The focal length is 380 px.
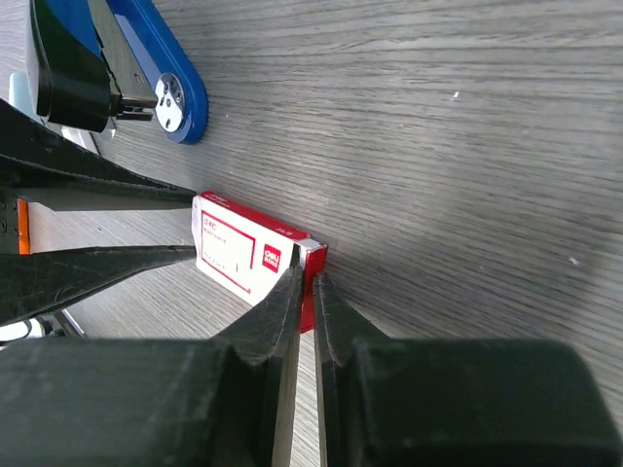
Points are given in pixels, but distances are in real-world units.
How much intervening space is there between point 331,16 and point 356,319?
0.101m

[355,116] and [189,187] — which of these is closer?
[355,116]

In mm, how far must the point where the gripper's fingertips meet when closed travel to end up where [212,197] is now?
67

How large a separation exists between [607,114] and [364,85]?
0.067 meters

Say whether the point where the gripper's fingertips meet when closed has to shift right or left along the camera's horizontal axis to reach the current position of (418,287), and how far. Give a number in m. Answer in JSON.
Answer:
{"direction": "right", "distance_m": 0.037}

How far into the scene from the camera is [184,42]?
18.7cm

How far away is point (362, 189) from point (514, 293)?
5.7cm

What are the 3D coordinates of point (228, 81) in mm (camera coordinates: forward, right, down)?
(170, -38, -68)

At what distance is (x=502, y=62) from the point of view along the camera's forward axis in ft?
0.316

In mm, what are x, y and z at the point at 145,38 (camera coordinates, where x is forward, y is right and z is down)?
(196, -87, -101)

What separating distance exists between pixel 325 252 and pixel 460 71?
0.077 meters

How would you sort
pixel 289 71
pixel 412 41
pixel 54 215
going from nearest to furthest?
pixel 412 41, pixel 289 71, pixel 54 215

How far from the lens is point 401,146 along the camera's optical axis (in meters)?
0.119

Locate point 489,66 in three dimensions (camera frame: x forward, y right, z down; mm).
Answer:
(98, 46, -43)

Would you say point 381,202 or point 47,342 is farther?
point 381,202

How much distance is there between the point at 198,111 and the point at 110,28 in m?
0.059

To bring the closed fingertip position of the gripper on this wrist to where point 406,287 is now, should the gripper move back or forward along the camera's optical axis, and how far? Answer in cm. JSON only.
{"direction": "back", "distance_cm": 2.2}

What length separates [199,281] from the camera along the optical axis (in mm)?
219

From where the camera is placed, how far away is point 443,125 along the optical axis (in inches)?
4.30

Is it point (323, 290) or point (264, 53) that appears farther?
point (264, 53)

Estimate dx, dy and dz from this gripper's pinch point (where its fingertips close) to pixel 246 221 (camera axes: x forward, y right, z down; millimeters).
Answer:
(12, -25, -23)

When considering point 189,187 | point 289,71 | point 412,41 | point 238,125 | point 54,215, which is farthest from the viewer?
point 54,215

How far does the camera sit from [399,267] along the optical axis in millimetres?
127

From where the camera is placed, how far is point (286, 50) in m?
0.144

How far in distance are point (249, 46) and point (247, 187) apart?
0.059 meters

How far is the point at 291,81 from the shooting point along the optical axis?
0.145m

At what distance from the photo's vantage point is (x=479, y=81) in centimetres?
10.1
